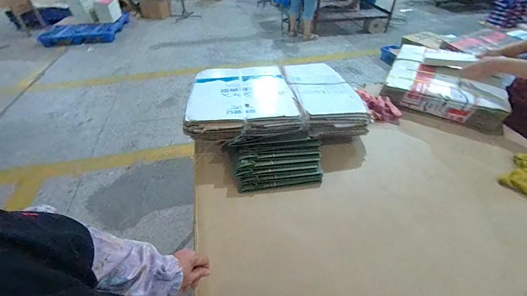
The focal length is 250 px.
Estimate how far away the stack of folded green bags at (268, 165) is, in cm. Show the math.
Opposite edges: (229, 154), (320, 143)
True size ≈ 28.9 cm
Size in pixels = sqrt((320 - 229)^2 + (154 - 143)^2) = 92 px
Depth = focal length * true size / size in pixels = 250 * 28.9 / 92 = 78.5 cm
